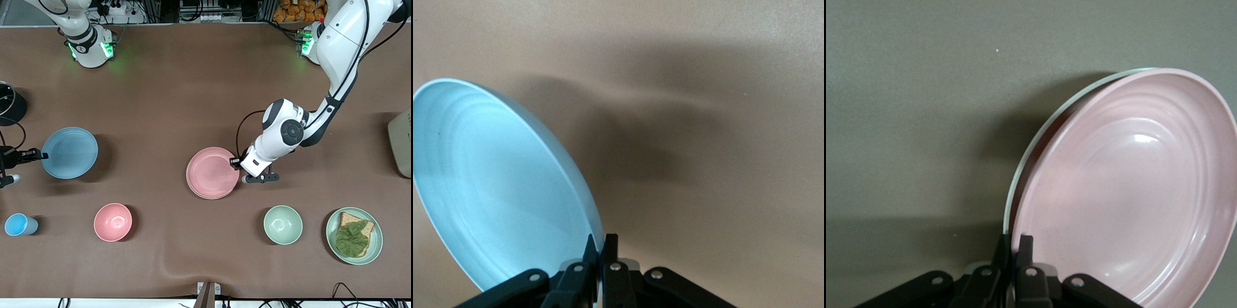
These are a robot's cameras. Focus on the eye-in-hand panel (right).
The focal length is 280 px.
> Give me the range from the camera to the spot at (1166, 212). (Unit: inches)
~8.0 inches
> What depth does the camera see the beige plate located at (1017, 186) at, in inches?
~6.3 inches
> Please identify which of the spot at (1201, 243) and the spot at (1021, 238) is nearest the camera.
the spot at (1021, 238)
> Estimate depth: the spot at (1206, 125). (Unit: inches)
~7.4 inches
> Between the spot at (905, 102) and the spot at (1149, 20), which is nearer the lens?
the spot at (905, 102)
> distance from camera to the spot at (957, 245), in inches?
~7.1 inches
